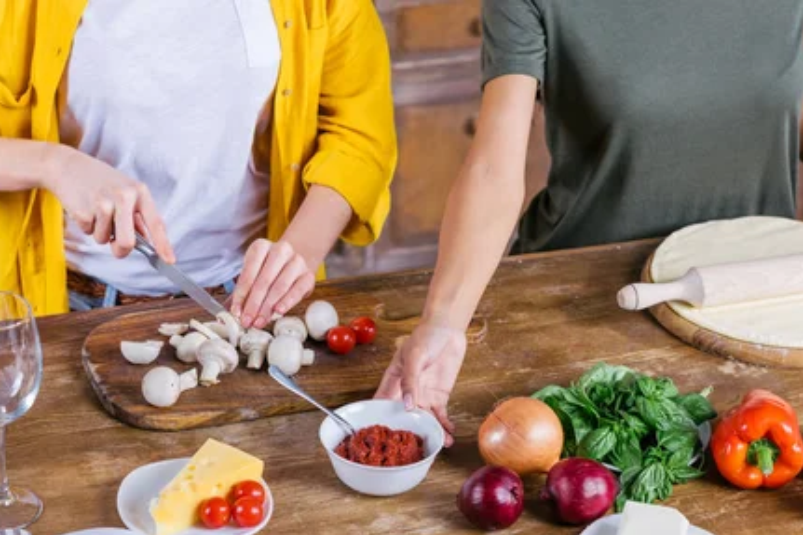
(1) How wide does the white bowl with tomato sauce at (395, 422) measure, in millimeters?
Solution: Probably around 115 mm.
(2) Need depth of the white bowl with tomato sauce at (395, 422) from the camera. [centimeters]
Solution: Roughly 209.0 cm.
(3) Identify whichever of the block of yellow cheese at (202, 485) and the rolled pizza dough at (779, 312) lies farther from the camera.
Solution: It would be the rolled pizza dough.
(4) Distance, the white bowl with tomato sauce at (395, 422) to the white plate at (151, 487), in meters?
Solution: Estimated: 0.248 m.
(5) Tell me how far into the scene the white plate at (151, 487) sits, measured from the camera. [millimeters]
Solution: Somewhere near 2022 mm.
